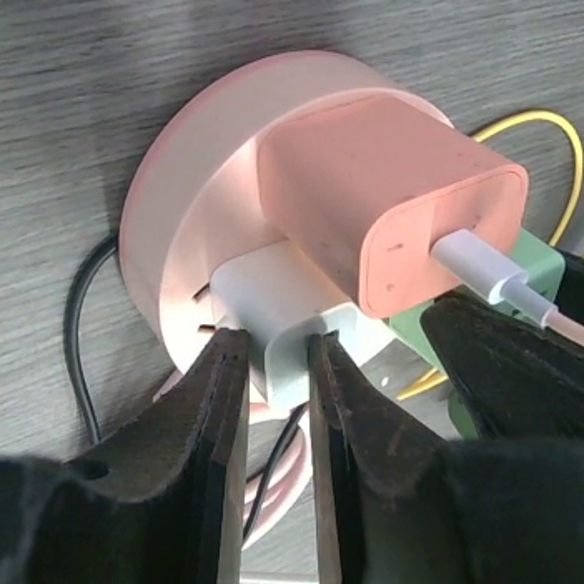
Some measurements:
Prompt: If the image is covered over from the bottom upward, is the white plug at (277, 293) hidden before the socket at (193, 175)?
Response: yes

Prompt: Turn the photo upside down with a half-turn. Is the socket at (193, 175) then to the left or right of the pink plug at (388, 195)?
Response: right

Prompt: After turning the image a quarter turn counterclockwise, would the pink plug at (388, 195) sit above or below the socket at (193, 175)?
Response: above

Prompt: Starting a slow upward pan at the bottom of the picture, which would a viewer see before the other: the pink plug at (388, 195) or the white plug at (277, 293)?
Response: the white plug

